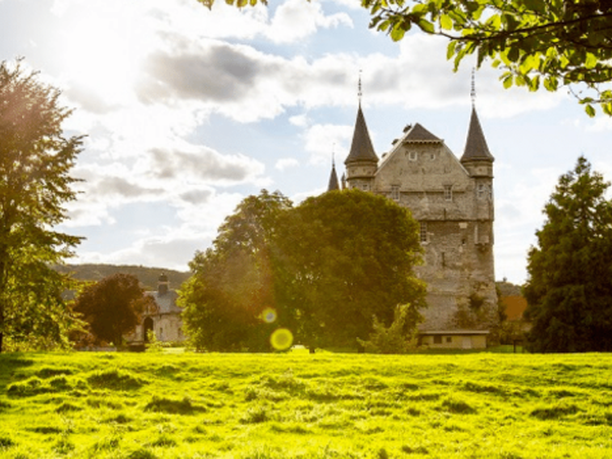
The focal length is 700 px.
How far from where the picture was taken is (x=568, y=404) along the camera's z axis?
59.8ft

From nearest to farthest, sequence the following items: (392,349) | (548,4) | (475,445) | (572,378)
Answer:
(548,4), (475,445), (572,378), (392,349)

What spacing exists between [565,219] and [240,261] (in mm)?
23472

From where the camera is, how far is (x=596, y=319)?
159ft

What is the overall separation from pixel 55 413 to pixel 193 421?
11.0ft

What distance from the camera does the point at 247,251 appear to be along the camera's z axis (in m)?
49.6

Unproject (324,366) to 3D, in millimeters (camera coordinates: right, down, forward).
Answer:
(616, 4647, 23710)

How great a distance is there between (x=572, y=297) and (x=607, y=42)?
44.9m

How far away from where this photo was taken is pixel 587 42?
6.77m

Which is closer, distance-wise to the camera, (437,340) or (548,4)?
(548,4)

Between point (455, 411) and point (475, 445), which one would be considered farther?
point (455, 411)

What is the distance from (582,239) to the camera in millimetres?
50269

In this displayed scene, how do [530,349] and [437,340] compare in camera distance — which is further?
[437,340]

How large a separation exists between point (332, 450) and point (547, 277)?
139 feet

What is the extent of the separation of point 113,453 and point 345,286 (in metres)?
42.2

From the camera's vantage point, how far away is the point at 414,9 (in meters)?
6.27

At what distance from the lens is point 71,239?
99.3 ft

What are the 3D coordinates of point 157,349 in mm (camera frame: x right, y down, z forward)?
(-11782, 9542, 54982)

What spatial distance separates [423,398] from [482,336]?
2454 inches

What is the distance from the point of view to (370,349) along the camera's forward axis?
38736mm

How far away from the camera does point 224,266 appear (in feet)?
158

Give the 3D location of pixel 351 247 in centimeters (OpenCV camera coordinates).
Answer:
(350, 136, 5372)

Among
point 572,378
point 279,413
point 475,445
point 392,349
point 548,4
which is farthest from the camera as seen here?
point 392,349
